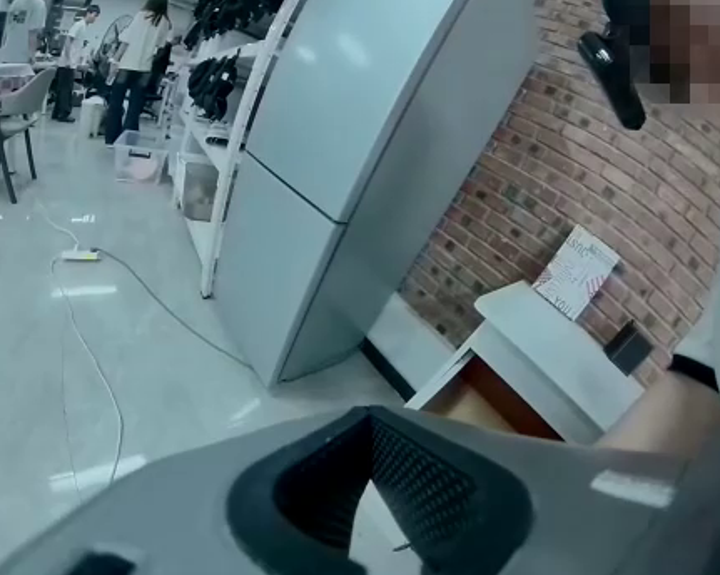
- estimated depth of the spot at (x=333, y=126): 19.9 inches.
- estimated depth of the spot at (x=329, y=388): 40.3 inches.
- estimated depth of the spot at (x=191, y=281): 43.0 inches.
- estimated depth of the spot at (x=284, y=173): 24.5 inches.
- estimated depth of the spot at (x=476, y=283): 36.6 inches.
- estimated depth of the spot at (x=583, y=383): 12.7 inches.
